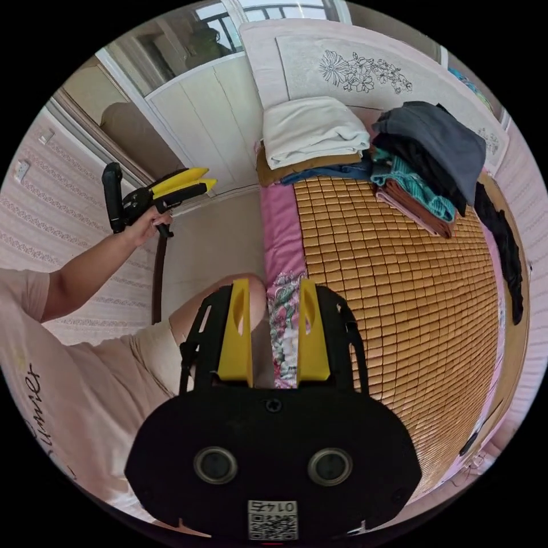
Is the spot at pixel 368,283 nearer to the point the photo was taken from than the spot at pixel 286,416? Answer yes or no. no
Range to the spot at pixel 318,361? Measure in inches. 2.5in
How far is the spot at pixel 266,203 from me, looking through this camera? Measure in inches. 17.2in
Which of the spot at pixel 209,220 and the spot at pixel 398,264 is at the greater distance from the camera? the spot at pixel 209,220
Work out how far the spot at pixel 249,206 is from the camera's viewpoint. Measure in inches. 40.1in
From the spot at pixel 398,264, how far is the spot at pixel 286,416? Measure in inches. 17.0in
